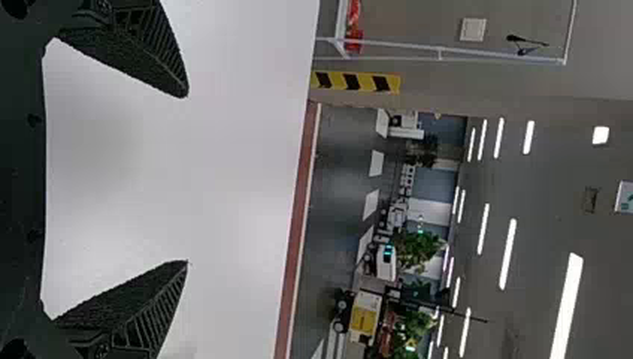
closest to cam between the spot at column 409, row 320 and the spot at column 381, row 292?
That would be the spot at column 381, row 292.
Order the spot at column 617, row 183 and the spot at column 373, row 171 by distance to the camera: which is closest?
The spot at column 617, row 183 is the nearer one.
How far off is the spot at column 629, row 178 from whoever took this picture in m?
Around 2.76 m.
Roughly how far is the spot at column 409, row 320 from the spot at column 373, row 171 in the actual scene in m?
Close to 5.66 m.
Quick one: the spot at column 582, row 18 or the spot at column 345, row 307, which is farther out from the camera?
The spot at column 345, row 307 is further away.
